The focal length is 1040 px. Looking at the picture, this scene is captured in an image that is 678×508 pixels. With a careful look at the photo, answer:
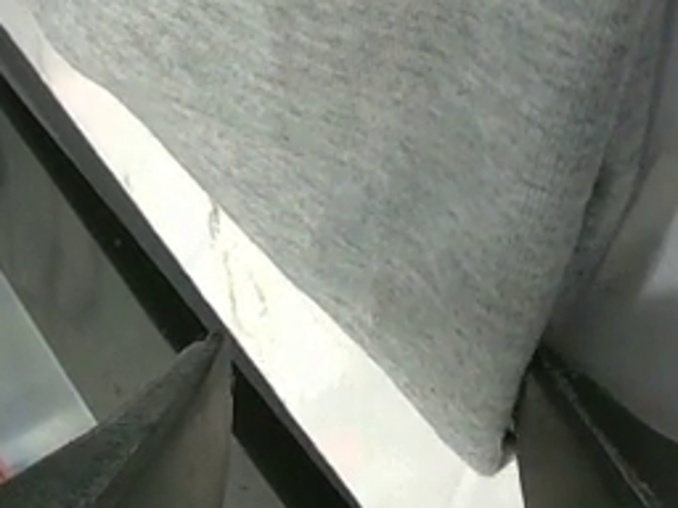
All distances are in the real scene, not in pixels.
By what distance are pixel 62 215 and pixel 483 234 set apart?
0.777 ft

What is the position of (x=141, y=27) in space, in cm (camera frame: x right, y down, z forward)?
(-3.0, -3.5, 15.9)

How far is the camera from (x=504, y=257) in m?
0.123

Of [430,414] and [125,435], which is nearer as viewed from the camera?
[125,435]

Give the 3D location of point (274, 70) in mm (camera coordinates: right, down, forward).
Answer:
(-9, -25, 142)

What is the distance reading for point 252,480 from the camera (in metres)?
0.282

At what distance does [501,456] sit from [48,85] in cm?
20.0

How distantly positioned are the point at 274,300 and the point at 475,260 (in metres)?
0.102

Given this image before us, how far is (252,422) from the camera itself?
276 millimetres

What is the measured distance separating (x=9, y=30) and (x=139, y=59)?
166mm

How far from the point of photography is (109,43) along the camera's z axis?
0.169m

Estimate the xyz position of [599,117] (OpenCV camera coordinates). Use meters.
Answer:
(0.027, -0.014, 0.104)

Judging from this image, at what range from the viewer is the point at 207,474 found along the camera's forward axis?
0.424 ft

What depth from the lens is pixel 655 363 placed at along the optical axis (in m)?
0.129

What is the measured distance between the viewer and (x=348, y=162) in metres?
0.139

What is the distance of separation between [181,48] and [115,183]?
151mm

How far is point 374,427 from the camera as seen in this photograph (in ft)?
0.687

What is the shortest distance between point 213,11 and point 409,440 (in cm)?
9.2

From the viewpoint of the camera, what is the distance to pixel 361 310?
0.155 m
